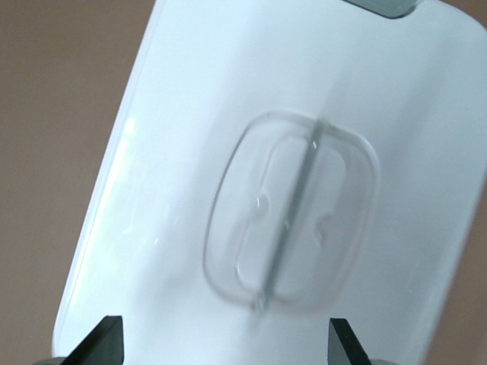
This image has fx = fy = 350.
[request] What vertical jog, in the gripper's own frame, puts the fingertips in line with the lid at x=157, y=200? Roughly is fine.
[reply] up: 2 inches
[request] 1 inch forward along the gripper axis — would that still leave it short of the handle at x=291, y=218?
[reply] yes
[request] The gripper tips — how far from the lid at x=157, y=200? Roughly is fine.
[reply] 4 inches
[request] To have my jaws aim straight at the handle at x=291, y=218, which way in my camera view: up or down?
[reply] up
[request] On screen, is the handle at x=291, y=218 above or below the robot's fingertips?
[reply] above
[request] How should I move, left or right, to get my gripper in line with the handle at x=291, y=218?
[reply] right
